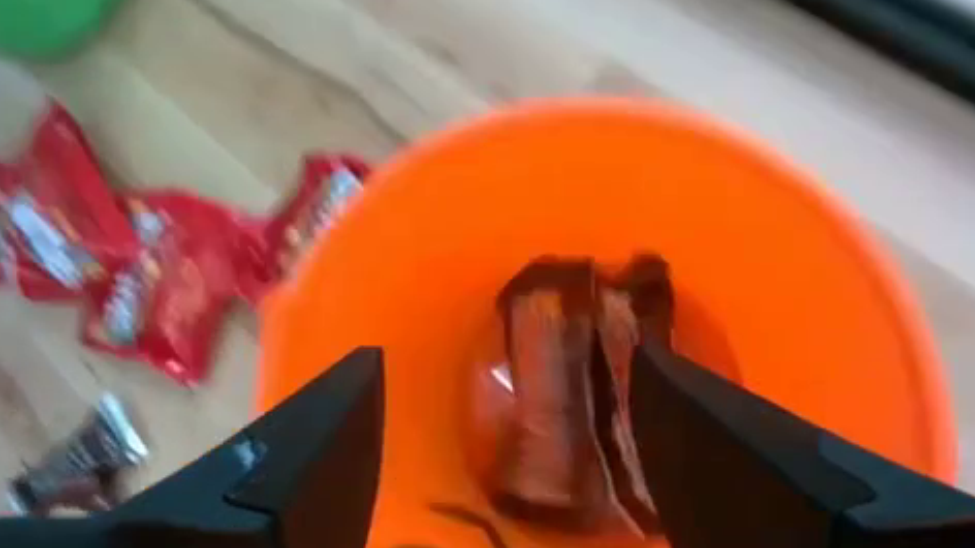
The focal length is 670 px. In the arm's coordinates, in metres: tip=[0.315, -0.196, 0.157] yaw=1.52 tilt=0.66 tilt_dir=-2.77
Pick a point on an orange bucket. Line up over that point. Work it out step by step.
Orange bucket: at (602, 178)
Where the gripper would land: (603, 404)
Gap right in the picture ≈ 0.008 m
Gap up in the picture ≈ 0.057 m
Picture right, in the arm's axes = (cos(yaw), sin(yaw)) = (cos(1.52), sin(1.52)) = (0.051, 0.999)
Picture up, in the arm's axes = (-sin(yaw), cos(yaw)) = (-0.999, 0.051)
Move = gap right × picture right + gap up × picture up = 0.008 × (0.051, 0.999) + 0.057 × (-0.999, 0.051) = (-0.057, 0.011) m
Goal = tip + move = (0.315, -0.196) + (-0.057, 0.011) = (0.258, -0.185) m
Distance to move = √((-0.057)² + 0.011²) = 0.058 m
Lined up to begin with (within 0.02 m)? 0.058 ≥ 0.02, so no
